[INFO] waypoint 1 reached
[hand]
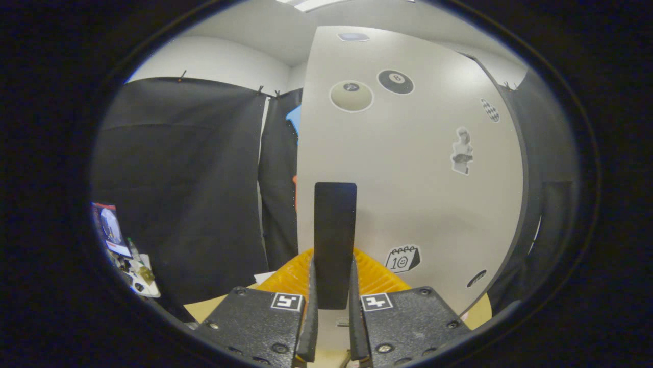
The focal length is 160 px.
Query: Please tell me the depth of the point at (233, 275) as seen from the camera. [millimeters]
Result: 791 millimeters
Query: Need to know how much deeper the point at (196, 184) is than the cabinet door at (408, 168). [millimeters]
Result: 496 millimeters
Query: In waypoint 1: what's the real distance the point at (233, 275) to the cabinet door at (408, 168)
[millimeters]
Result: 1199 millimeters
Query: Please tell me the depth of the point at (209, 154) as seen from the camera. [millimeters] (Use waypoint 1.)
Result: 730 millimeters
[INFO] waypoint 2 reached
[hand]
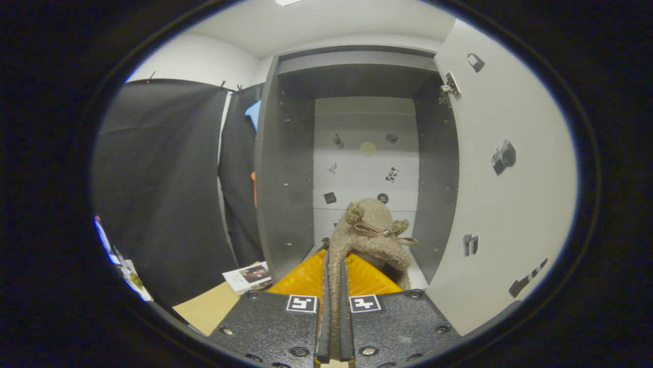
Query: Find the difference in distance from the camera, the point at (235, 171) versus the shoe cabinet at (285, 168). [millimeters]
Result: 508 millimeters
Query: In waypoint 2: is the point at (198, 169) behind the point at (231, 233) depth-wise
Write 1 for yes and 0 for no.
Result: 0
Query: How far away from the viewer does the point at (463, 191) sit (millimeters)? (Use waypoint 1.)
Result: 170 millimeters
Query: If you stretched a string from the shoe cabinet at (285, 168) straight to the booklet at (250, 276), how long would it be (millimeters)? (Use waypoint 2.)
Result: 608 millimeters
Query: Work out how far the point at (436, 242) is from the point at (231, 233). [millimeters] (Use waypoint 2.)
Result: 1138 millimeters
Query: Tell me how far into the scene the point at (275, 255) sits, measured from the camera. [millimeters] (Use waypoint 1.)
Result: 1046 millimeters
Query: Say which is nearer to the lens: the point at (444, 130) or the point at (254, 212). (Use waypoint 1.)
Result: the point at (444, 130)
